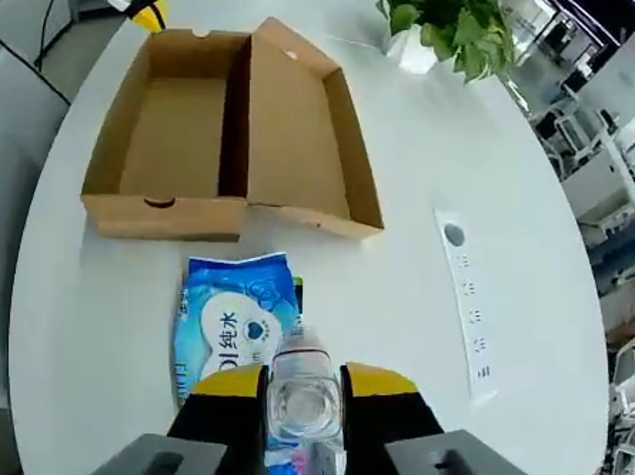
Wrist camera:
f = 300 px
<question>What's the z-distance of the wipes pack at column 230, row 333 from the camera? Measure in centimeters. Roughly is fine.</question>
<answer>25 centimeters</answer>
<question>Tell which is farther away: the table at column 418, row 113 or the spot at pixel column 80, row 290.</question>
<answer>the table at column 418, row 113</answer>
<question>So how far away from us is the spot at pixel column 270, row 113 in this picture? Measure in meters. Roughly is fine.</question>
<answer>0.31 meters</answer>
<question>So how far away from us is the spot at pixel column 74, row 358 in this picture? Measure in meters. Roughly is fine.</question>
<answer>0.21 meters</answer>
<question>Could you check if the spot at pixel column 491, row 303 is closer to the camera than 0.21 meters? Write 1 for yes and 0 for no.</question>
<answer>0</answer>
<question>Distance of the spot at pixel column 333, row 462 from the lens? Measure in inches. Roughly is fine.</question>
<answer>8 inches</answer>
